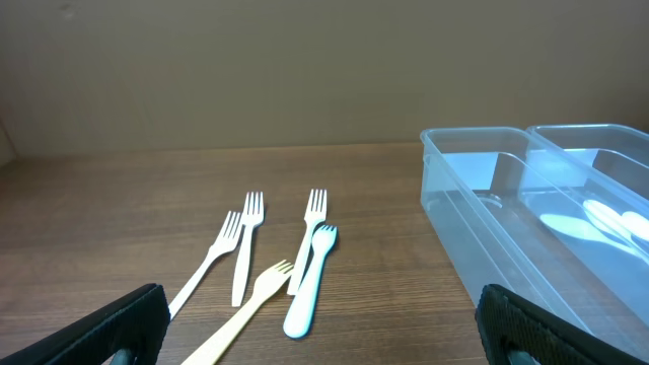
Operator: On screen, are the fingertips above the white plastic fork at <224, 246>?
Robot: no
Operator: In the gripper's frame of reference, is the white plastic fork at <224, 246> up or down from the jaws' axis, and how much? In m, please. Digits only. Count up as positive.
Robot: -0.158
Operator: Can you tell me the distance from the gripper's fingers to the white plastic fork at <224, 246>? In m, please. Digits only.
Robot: 0.306
